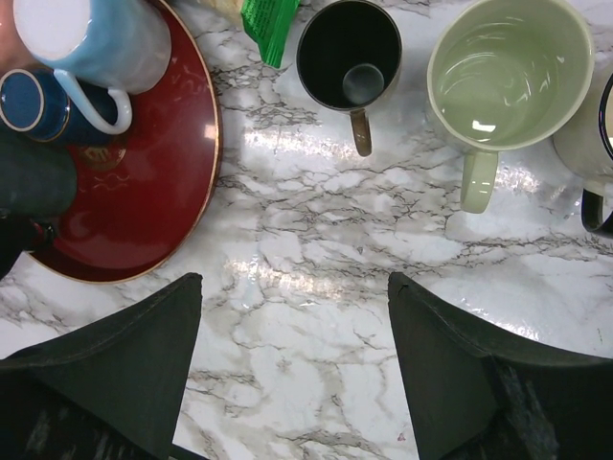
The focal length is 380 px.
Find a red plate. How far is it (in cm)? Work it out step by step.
Position in the image: (146, 186)
Opposite edges: (80, 279), (203, 61)
Size in pixels = √((203 - 80)² + (279 - 61)²) = 250 px
Physical size ≈ 26.0 cm
Depth = focal length × physical size / size in pixels = 380 × 26.0 / 250 = 39.5 cm
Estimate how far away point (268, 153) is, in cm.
34.8
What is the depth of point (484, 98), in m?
0.294
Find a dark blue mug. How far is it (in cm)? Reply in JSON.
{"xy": [36, 107], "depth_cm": 30.5}
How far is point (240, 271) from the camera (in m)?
0.373
